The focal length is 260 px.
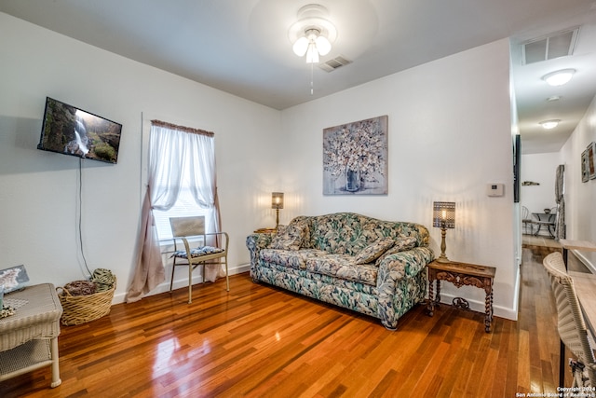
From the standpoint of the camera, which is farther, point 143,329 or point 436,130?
point 436,130

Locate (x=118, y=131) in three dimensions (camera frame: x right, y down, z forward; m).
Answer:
(-1.98, -0.74, 2.91)

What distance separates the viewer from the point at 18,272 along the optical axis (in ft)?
7.04

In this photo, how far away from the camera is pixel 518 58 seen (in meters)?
2.99

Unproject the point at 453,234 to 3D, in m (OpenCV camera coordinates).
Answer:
(1.76, 0.40, 2.97)

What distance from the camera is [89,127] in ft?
8.58

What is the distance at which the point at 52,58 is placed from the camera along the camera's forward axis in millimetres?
2609

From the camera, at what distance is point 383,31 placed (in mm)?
2537

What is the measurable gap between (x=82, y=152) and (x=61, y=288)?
133 centimetres

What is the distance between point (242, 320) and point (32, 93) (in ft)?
9.66

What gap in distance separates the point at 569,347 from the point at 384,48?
2.84 m

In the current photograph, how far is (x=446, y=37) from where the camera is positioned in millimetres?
2646

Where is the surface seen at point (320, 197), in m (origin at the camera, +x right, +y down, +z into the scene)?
(0.37, -0.03, 4.25)

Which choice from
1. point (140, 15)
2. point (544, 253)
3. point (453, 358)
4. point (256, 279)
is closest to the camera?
point (453, 358)

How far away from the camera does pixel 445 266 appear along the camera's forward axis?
8.66 ft

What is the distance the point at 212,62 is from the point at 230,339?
3.01 m

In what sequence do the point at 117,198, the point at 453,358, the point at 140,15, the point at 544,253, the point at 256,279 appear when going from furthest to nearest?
the point at 544,253, the point at 256,279, the point at 117,198, the point at 140,15, the point at 453,358

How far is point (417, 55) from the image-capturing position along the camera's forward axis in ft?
9.78

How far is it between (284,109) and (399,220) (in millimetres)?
2882

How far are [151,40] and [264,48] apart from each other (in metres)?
1.16

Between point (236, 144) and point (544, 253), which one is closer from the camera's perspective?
point (236, 144)

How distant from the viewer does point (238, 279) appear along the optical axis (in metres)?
3.94

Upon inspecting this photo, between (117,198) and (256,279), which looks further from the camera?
(256,279)
